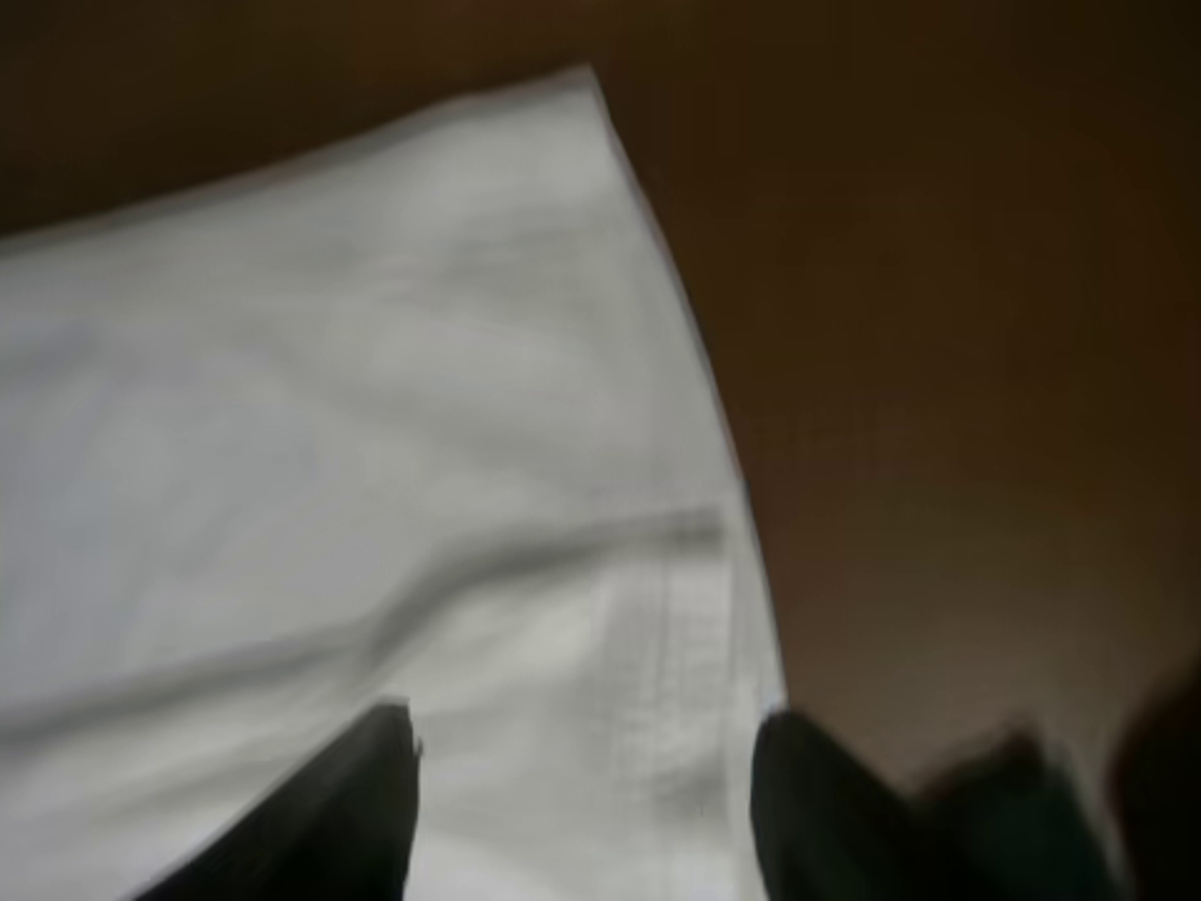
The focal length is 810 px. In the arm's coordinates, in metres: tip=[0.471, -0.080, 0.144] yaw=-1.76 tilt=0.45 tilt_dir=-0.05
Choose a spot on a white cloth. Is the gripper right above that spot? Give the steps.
White cloth: pixel (258, 451)
Going straight down, the gripper lands at: (617, 568)
Offset right in the picture ≈ -0.114 m
Offset up in the picture ≈ 0.035 m
Picture right, in the arm's axes = (cos(yaw), sin(yaw)) = (cos(-1.76), sin(-1.76)) = (-0.188, -0.982)
Picture up, in the arm's axes = (-sin(yaw), cos(yaw)) = (0.982, -0.188)
Move = offset right × picture right + offset up × picture up = -0.114 × (-0.188, -0.982) + 0.035 × (0.982, -0.188) = (0.056, 0.105) m
Target = tip + move = (0.471, -0.080) + (0.056, 0.105) = (0.527, 0.025) m
Distance to move = √(0.056² + 0.105²) = 0.119 m
Lined up (within 0.02 m)? 0.119 ≥ 0.02, so no
